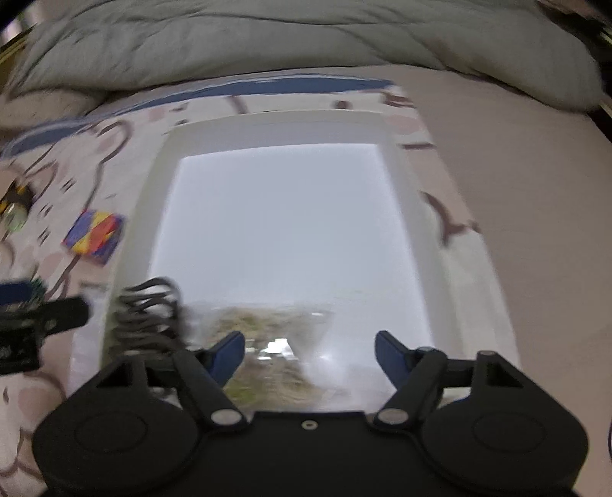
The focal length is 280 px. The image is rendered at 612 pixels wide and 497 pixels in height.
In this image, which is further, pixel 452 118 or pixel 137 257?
pixel 452 118

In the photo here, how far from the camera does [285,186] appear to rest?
0.310 m

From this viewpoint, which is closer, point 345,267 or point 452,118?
point 345,267

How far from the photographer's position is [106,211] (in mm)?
300

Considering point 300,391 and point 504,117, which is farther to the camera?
point 504,117

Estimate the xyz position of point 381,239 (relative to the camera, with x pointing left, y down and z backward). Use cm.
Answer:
(-6.9, -2.5, -27.7)

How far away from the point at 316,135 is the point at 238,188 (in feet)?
0.401

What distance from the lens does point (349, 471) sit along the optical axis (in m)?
0.041

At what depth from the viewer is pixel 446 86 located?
483 millimetres

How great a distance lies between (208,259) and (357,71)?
1.625ft

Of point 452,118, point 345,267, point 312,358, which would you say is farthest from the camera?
point 452,118

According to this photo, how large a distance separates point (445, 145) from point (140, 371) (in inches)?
17.87

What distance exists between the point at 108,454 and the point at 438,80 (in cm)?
72.3

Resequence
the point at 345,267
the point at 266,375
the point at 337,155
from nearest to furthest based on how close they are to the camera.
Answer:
the point at 266,375 → the point at 345,267 → the point at 337,155

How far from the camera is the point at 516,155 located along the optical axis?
14.86 inches

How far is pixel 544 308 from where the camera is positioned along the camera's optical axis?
0.810 ft

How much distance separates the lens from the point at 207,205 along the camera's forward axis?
298mm

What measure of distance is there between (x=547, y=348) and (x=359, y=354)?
22.2 centimetres

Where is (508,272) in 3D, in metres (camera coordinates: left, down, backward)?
(-0.225, 0.008, -0.271)

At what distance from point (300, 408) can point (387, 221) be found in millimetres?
201

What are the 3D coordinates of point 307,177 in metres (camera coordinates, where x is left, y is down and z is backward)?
(0.005, -0.101, -0.317)

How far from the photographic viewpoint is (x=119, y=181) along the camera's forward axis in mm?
322

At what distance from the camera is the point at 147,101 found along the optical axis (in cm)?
44.1
